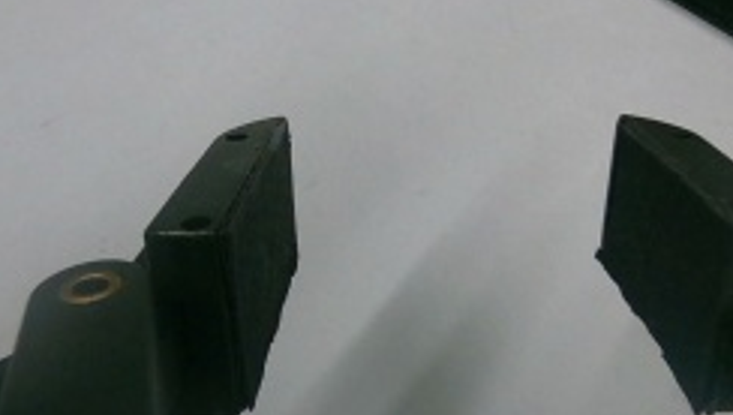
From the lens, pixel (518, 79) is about 17 cm away.
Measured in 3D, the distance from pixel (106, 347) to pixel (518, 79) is 13 cm.
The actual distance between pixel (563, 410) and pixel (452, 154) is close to 6 cm.
